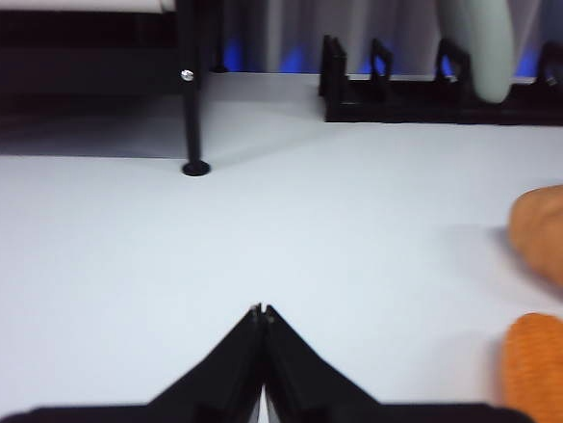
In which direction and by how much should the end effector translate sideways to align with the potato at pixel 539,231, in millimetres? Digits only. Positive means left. -180
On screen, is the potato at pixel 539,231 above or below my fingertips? above
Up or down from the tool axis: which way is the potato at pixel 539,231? down
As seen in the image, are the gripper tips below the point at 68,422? no
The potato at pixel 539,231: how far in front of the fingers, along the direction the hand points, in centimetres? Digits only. 15
